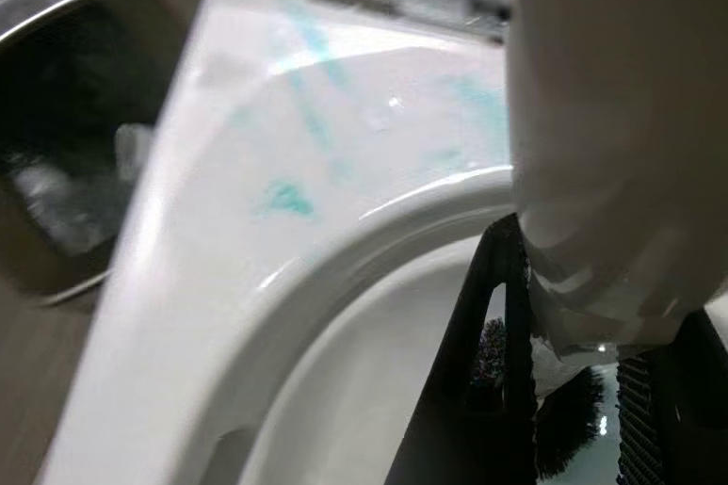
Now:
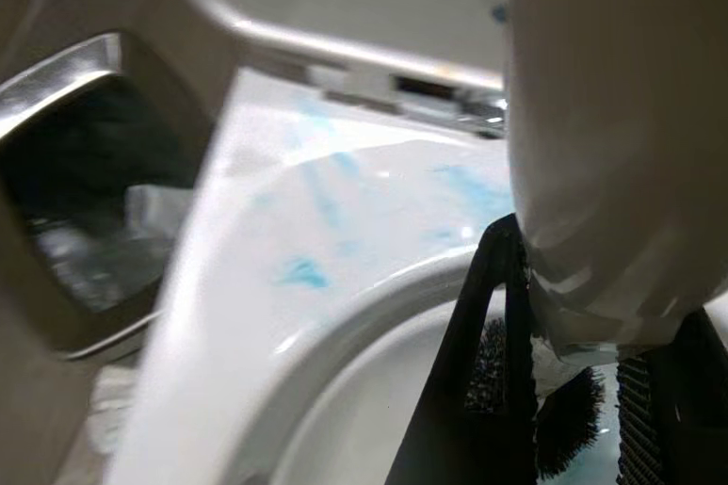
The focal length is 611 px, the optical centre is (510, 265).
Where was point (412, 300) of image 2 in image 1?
[414, 234]
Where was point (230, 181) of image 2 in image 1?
[203, 93]
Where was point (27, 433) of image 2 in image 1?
[20, 388]
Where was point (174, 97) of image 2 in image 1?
[157, 21]
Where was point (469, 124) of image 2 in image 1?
[479, 28]
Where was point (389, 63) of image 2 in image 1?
out of view
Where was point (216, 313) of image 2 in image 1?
[186, 244]
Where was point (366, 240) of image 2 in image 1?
[360, 162]
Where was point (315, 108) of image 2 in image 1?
[302, 11]
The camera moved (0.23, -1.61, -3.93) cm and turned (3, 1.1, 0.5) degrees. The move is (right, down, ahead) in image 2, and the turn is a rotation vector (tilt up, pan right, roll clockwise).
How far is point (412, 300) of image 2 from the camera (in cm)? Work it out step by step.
In image 1: (414, 234)
Lens distortion: small
With the camera's turn undone = (414, 234) rotated by (-3, -1.1, -0.5) degrees = (402, 267)
Shift in y = 267 - 300 = -33 px
Pixels from centre = 267 - 265 = 2 px
Depth = (focal length · move down - pixels from centre · move ahead) / shift = (611 · (-1.61) - 2 · (-3.93)) / (-33) = (-983.71 - (-7.86)) / (-33) = -975.85 / (-33) = 29.6 cm
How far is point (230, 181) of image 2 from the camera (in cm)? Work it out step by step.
In image 1: (203, 93)
Lens distortion: small
With the camera's turn undone = (203, 93) rotated by (-3, -1.1, -0.5) degrees = (191, 128)
Shift in y = 128 - 181 = -53 px
Pixels from centre = 128 - 265 = -137 px
Depth = (focal length · move down - pixels from centre · move ahead) / shift = (611 · (-1.61) - (-137) · (-3.93)) / (-53) = (-983.71 - 538.41) / (-53) = -1522.12 / (-53) = 28.7 cm
